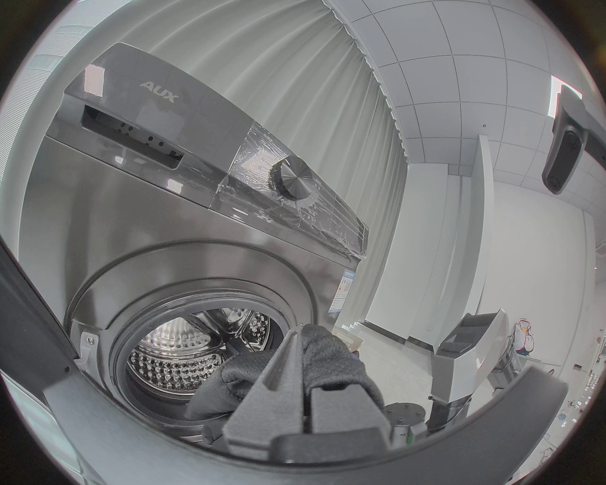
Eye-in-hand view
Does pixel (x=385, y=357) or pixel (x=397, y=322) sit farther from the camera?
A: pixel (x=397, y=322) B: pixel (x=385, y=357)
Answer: A
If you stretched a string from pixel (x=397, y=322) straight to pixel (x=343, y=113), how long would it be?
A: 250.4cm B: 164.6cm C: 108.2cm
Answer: A
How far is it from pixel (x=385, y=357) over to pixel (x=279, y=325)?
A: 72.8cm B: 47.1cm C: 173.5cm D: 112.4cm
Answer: C
